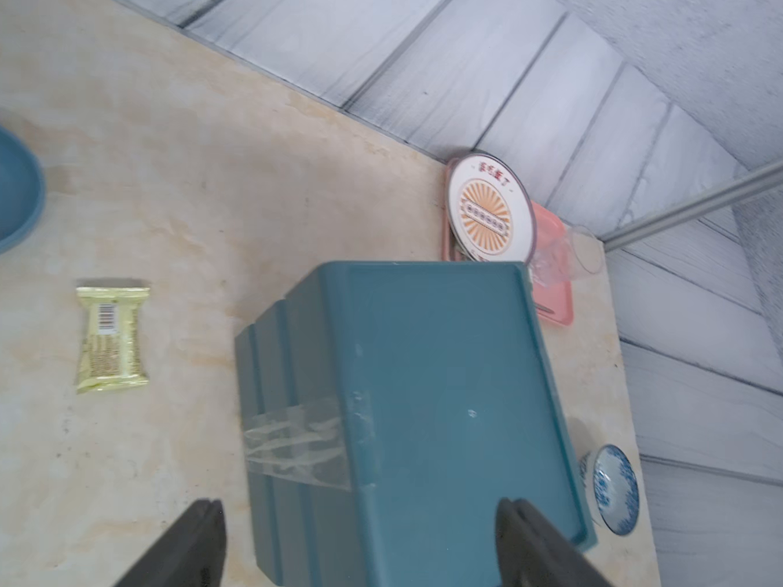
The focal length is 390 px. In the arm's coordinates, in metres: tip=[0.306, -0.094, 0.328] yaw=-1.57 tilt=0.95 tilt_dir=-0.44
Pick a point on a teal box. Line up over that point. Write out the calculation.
Teal box: pixel (399, 403)
Spot straight below the gripper: (169, 462)
Error right in the image ≈ 0.091 m
Error up in the image ≈ 0.034 m
Image right, in the arm's axes = (cos(yaw), sin(yaw)) = (cos(-1.57), sin(-1.57)) = (0.001, -1.000)
Image up, in the arm's axes = (-sin(yaw), cos(yaw)) = (1.000, 0.001)
Move = error right × image right + error up × image up = 0.091 × (0.001, -1.000) + 0.034 × (1.000, 0.001) = (0.034, -0.091) m
New position = tip + move = (0.306, -0.094) + (0.034, -0.091) = (0.340, -0.185) m
Length of the move = √(0.034² + (-0.091)²) = 0.097 m
Lined up to begin with (within 0.02 m)? 0.097 ≥ 0.02, so no
